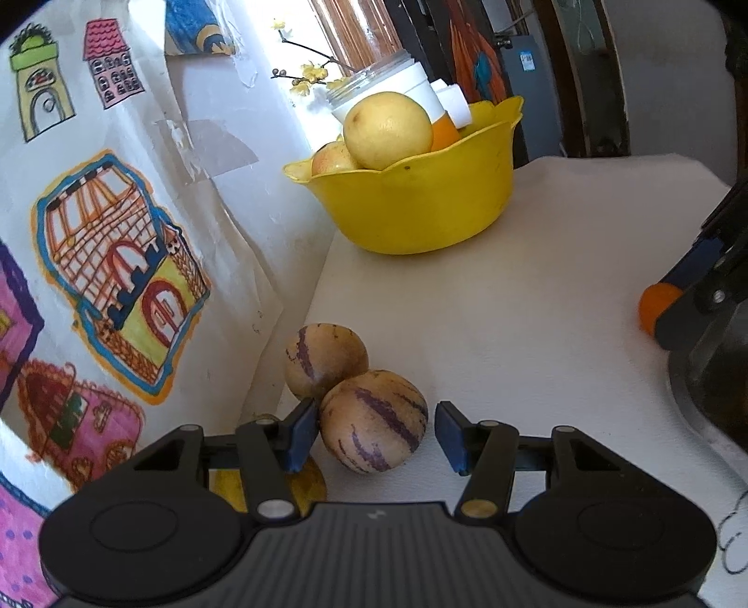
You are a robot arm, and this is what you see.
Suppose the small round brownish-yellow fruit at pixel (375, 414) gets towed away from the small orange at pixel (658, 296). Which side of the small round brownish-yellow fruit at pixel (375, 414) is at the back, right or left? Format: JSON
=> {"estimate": "right"}
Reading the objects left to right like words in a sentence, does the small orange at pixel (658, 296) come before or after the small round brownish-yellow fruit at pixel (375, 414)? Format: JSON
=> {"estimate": "after"}
